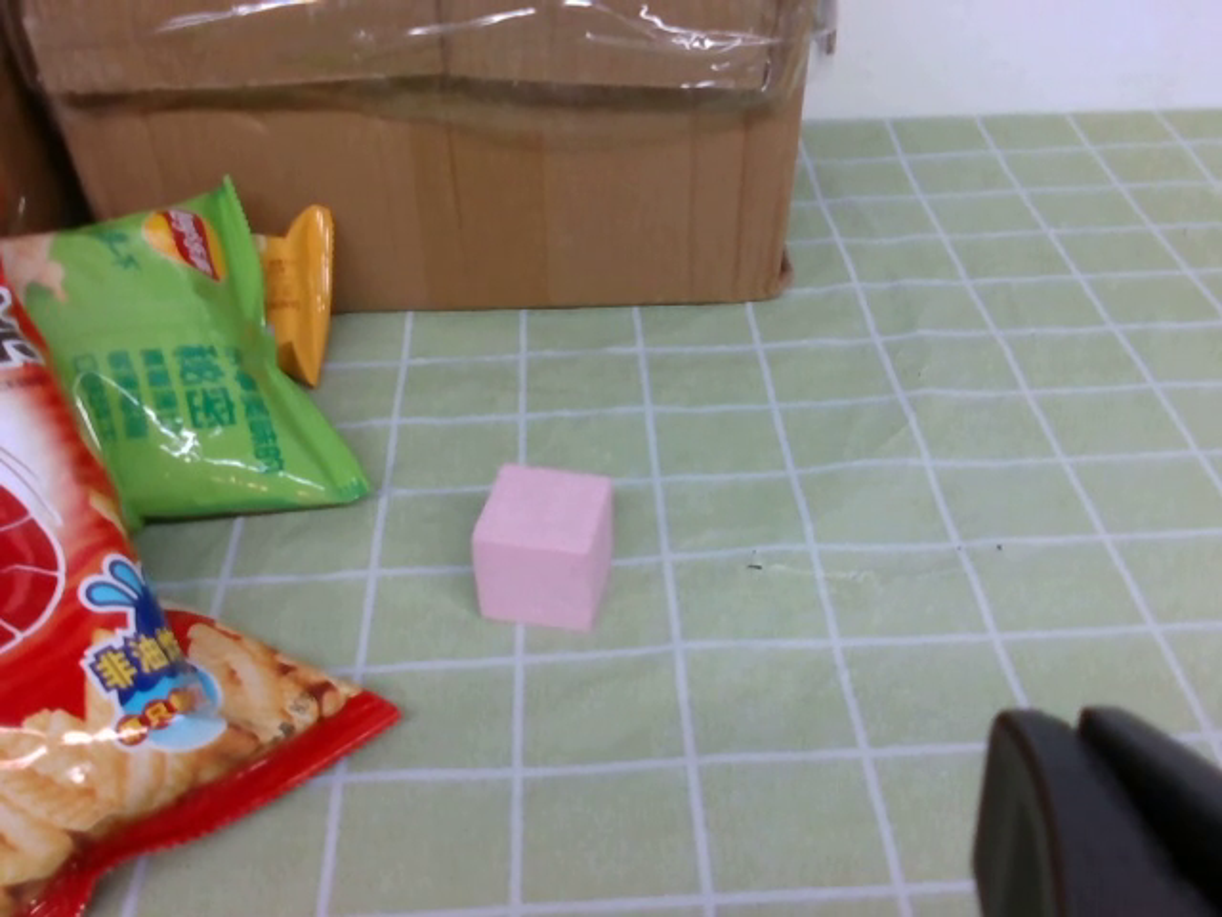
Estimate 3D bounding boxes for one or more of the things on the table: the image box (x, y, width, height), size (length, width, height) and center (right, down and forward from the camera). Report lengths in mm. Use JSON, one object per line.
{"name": "pink cube", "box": [472, 464, 141, 166], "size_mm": [40, 35, 36], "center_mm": [-20, 31, 369]}

